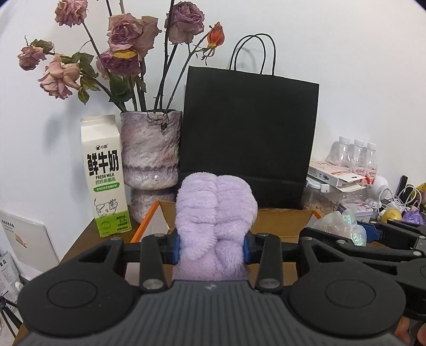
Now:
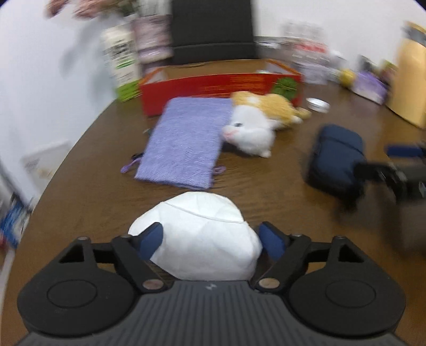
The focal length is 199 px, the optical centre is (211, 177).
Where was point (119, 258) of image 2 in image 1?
on the gripper
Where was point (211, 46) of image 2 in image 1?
hidden
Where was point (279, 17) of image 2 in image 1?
[329, 131]
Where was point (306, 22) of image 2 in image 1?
[359, 141]
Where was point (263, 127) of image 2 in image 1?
out of view
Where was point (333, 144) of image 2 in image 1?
out of view
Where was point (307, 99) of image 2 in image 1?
hidden
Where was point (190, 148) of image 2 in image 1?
out of view
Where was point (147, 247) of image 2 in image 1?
on the gripper
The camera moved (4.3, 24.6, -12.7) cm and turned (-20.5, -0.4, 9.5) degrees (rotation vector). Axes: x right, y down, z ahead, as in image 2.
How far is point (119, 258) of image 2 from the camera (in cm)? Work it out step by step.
In image 1: it moves with the camera, so can't triangulate
Depth by eye ≈ 7.4 cm
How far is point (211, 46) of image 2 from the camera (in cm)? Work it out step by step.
In image 1: hidden, so can't triangulate
Depth by eye ≈ 48.1 cm
